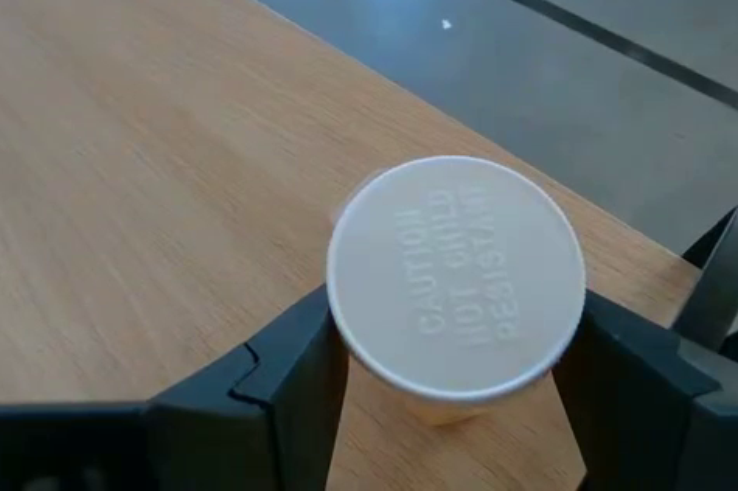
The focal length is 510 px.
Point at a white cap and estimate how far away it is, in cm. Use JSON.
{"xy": [456, 274], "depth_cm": 8.2}
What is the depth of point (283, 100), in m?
0.19
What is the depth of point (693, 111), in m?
1.42
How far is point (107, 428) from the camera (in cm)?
3.5
